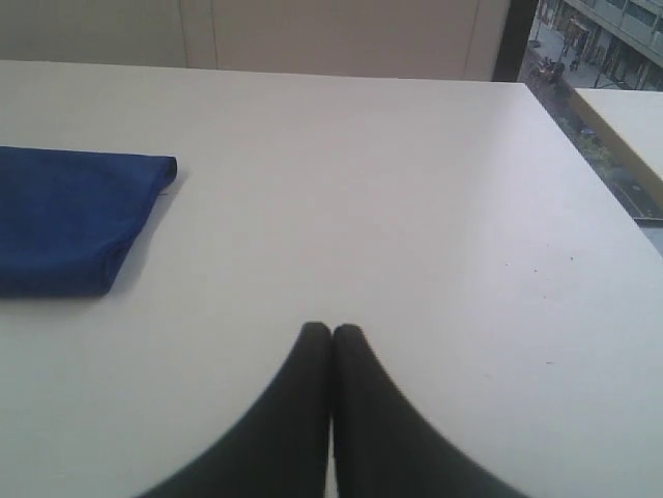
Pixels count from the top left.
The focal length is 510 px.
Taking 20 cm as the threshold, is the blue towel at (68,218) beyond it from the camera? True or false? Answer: True.
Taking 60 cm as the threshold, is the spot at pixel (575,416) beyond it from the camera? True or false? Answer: False.
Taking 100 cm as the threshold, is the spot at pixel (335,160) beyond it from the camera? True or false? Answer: False.
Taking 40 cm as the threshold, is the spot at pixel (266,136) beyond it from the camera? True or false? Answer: True.
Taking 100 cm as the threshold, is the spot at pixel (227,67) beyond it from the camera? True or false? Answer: False.
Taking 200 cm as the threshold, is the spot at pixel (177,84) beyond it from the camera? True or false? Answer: False.
